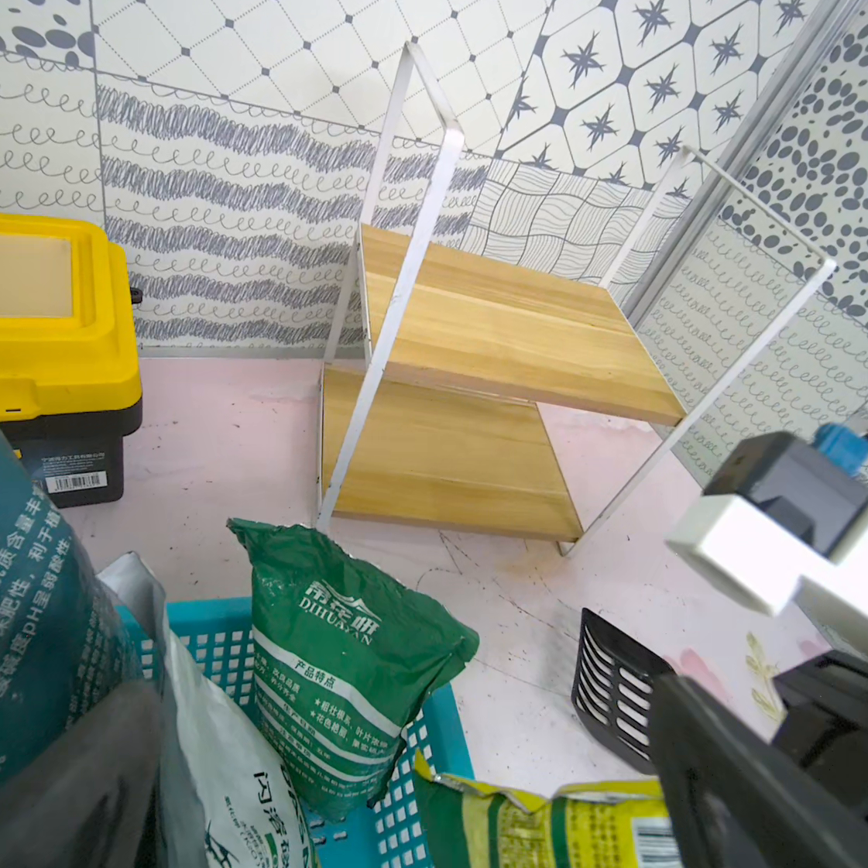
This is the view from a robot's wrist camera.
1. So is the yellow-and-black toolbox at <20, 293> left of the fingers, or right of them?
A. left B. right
A
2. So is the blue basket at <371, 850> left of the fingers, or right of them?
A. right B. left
B
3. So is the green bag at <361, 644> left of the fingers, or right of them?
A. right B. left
B
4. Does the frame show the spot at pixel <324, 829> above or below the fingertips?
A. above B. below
B
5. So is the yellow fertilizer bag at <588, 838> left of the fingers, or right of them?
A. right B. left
A
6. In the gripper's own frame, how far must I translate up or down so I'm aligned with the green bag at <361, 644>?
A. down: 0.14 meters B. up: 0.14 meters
A
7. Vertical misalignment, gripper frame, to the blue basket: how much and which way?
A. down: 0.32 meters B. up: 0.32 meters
A
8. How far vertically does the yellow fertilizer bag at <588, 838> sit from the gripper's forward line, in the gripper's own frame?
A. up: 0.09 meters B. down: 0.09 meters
B
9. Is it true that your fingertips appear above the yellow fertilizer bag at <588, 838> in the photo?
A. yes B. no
A
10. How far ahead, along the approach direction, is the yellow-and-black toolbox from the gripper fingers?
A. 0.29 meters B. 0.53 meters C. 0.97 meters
A
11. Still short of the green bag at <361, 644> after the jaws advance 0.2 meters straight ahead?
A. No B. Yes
A
